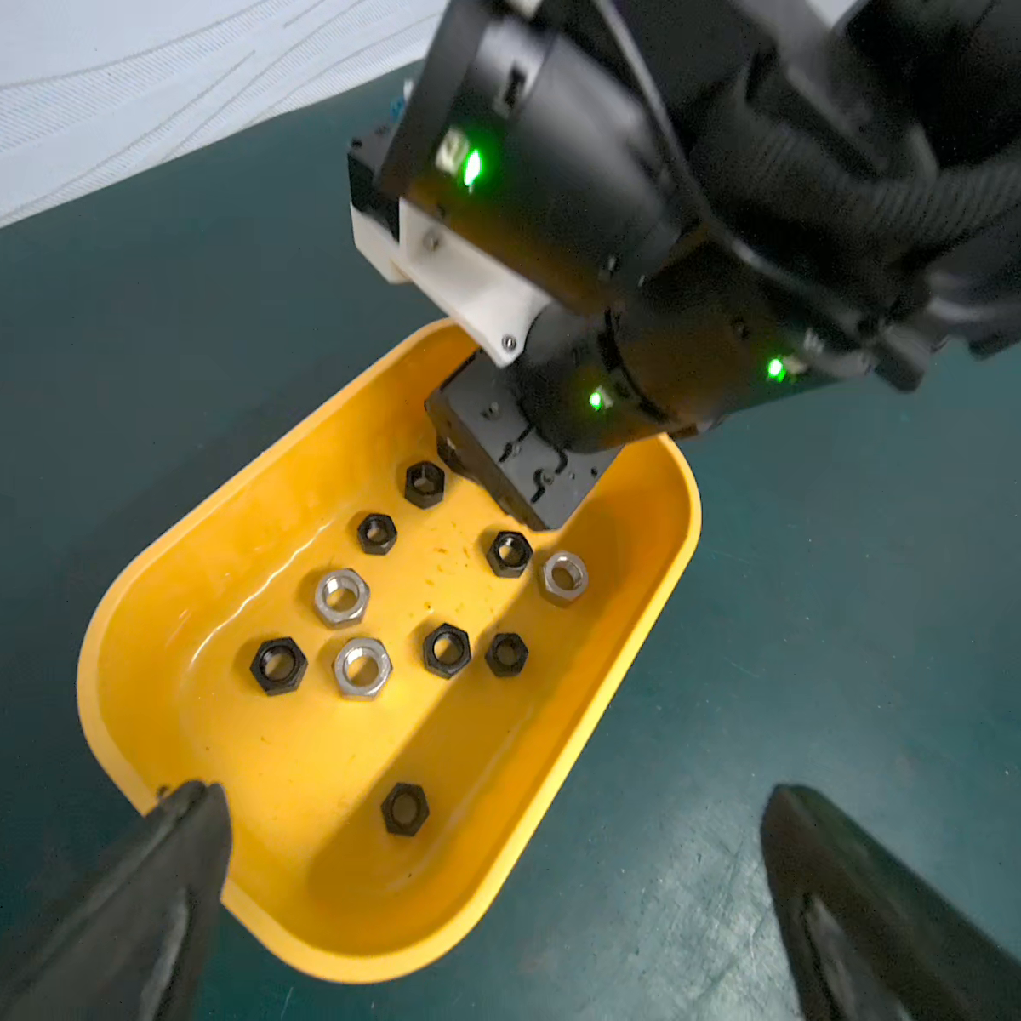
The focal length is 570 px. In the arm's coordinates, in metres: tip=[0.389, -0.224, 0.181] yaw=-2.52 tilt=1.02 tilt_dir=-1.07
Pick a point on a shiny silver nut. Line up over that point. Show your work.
Shiny silver nut: at (565, 576)
Going straight down, the gripper lands at: (419, 844)
Gap right in the image: about 0.069 m
Gap up in the image: about 0.115 m
Image right, in the arm's axes = (cos(yaw), sin(yaw)) = (cos(-2.52), sin(-2.52)) = (-0.813, -0.582)
Image up, in the arm's axes = (-sin(yaw), cos(yaw)) = (0.582, -0.813)
Move = gap right * image right + gap up * image up = 0.069 * (-0.813, -0.582) + 0.115 * (0.582, -0.813) = (0.011, -0.134) m
Target = tip + move = (0.389, -0.224) + (0.011, -0.134) = (0.400, -0.358) m
Distance to move = sqrt(0.011^2 + (-0.134)^2) = 0.134 m
Lined up to begin with (within 0.02 m)? 0.134 >= 0.02, so no
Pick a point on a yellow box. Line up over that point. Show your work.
Yellow box: at (361, 902)
Going straight down, the gripper lands at: (419, 844)
Gap right in the image: about -0.021 m
Gap up in the image: about -0.018 m
Image right, in the arm's axes = (cos(yaw), sin(yaw)) = (cos(-2.52), sin(-2.52)) = (-0.813, -0.582)
Image up, in the arm's axes = (-sin(yaw), cos(yaw)) = (0.582, -0.813)
Move = gap right * image right + gap up * image up = -0.021 * (-0.813, -0.582) + (-0.018) * (0.582, -0.813) = (0.007, 0.027) m
Target = tip + move = (0.389, -0.224) + (0.007, 0.027) = (0.396, -0.197) m
Distance to move = sqrt(0.007^2 + 0.027^2) = 0.028 m
Lined up to begin with (within 0.02 m)? 0.028 >= 0.02, so no
